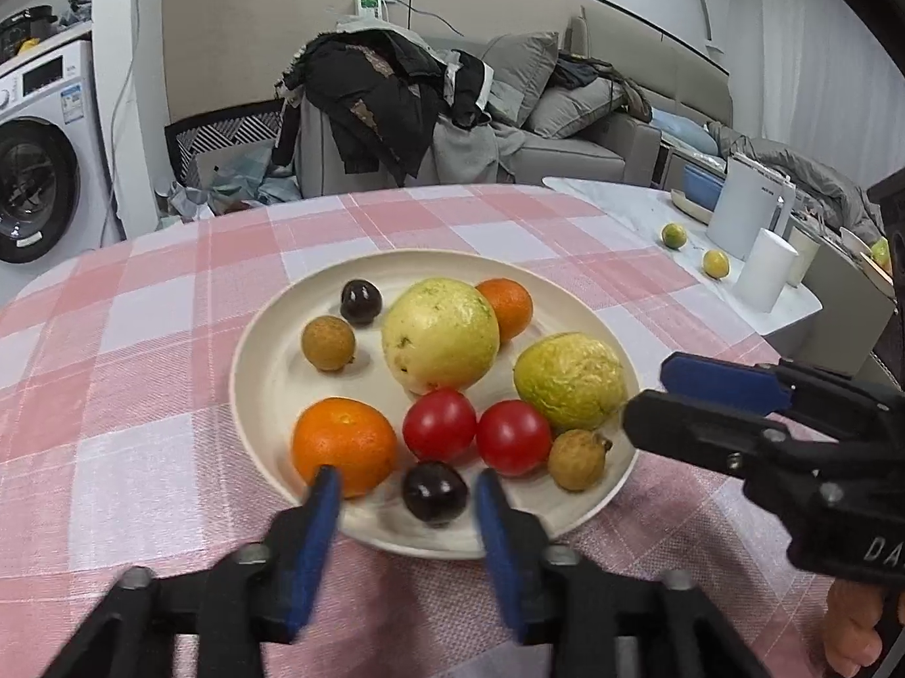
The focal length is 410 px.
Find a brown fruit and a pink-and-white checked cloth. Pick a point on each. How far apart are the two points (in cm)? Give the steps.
Brown fruit: at (328, 341), depth: about 19.0 cm
Pink-and-white checked cloth: at (94, 418), depth: about 17.4 cm
Gap across the image: about 14.2 cm
Depth gap = 19.0 - 17.4 = 1.6 cm
Total distance = sqrt(gap across the image^2 + depth gap^2) = sqrt(14.2^2 + 1.6^2) = 14.3 cm
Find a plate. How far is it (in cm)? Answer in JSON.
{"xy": [273, 385], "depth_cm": 18.9}
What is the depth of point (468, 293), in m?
0.169
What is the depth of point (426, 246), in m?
0.321
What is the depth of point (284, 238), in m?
0.324
